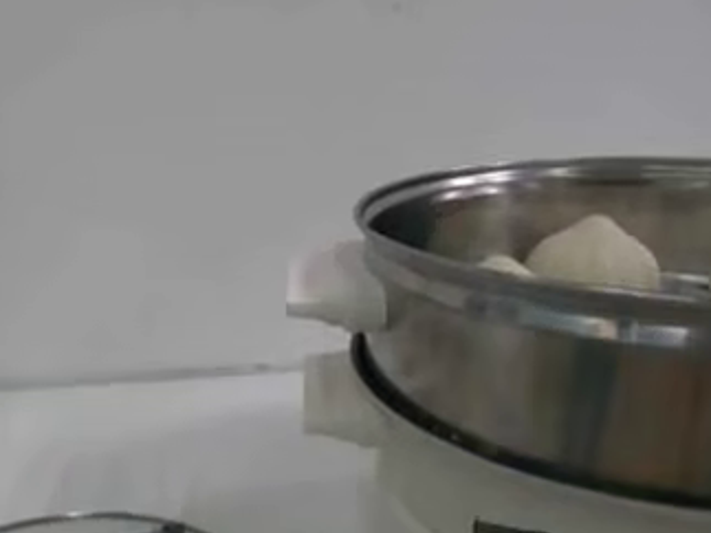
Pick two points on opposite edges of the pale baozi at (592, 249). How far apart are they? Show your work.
Real size ≈ 6.4 cm
Edge pixels: (537, 244), (653, 255)
Size in pixels = sqrt((653 - 537)^2 + (255 - 244)^2) = 117 px
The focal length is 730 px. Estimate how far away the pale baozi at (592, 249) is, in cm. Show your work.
Distance from the camera = focal length * real size / size in pixels = 730 * 6.4 / 117 = 39.9 cm
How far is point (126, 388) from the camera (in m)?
0.714
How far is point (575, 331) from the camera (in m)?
0.241
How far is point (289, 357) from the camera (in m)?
0.729
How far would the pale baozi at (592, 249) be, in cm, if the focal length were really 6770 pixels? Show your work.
Distance from the camera = focal length * real size / size in pixels = 6770 * 6.4 / 117 = 370.3 cm
